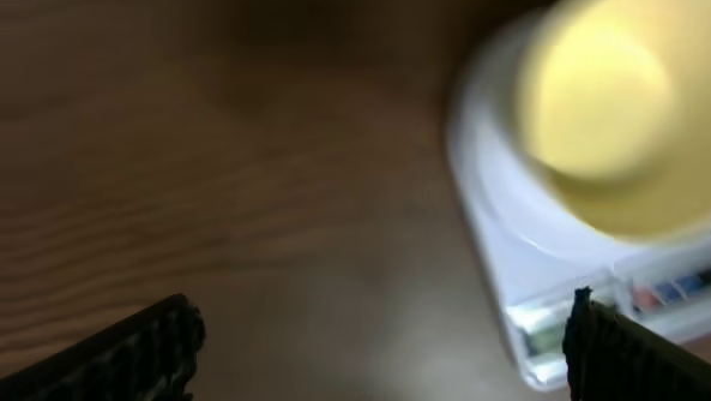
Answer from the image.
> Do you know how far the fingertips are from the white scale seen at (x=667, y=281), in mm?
237 millimeters
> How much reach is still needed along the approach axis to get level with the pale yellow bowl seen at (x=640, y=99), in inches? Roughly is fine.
5 inches
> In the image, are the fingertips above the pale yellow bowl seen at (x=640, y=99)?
no
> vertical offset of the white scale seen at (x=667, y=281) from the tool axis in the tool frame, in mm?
down 91 millimeters
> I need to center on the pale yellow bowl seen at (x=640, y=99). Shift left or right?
right
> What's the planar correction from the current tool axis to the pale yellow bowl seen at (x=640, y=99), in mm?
right 139 millimeters / up 22 millimeters
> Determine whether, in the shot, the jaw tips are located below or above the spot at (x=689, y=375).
above
